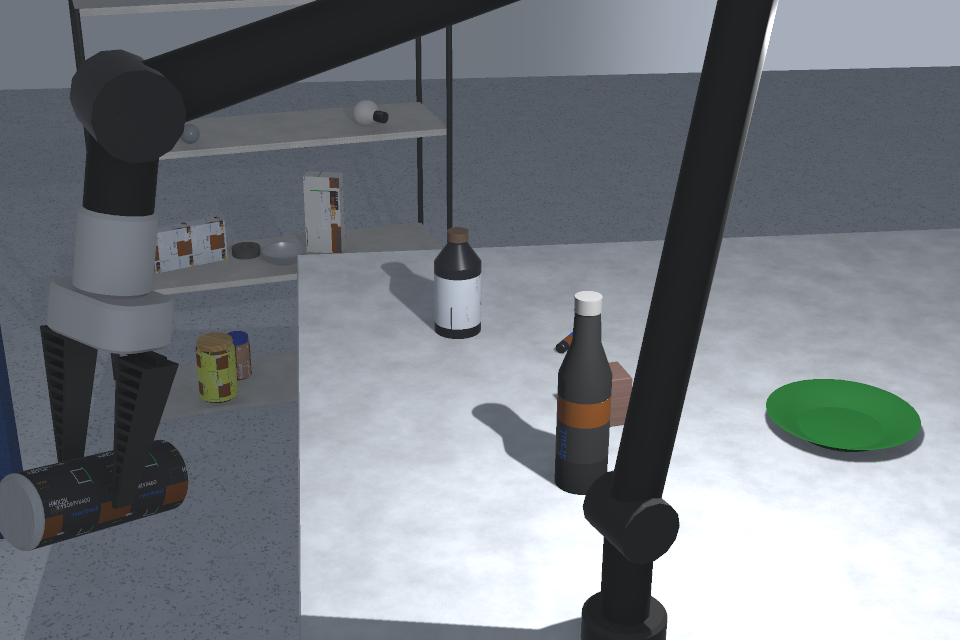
How far back from the lens is the bottle at pixel (583,401)?
1.44 m
Depth reading at point (161,110)?
0.85 m
Could you tell me how far apart the bottle at pixel (583,401) and the plate at pixel (843,414) really are?
0.41 m
please estimate depth for point (320,10)
0.89 m
How far is the plate at pixel (843,414) from me, looking through this camera?
1.65 m
Now determine: point (867,316) or the can at pixel (85,496), which is farther from the camera?
Point (867,316)
Roughly how far is the can at pixel (85,496) from point (161,110) in the actual scene?
0.27 m
